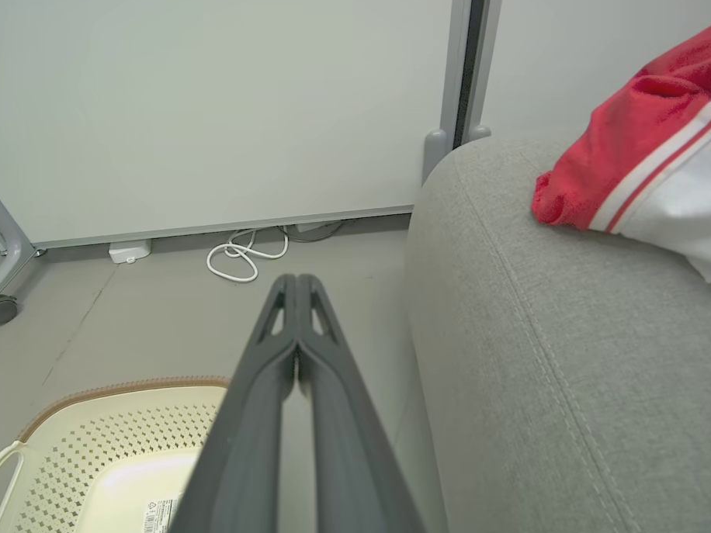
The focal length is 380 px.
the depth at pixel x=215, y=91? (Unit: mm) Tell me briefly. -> The z-distance from the camera to pixel x=215, y=91 is 632 millimetres.
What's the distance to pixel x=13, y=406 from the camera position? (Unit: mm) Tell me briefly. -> The picture puts pixel x=13, y=406 at a depth of 565 millimetres.
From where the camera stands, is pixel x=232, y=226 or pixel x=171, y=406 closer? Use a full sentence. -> Of pixel x=232, y=226 and pixel x=171, y=406, the shallower in depth is pixel x=171, y=406.
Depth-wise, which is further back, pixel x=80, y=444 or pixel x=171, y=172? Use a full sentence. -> Comparing how far pixel x=80, y=444 and pixel x=171, y=172 are from the camera, the farther is pixel x=171, y=172.
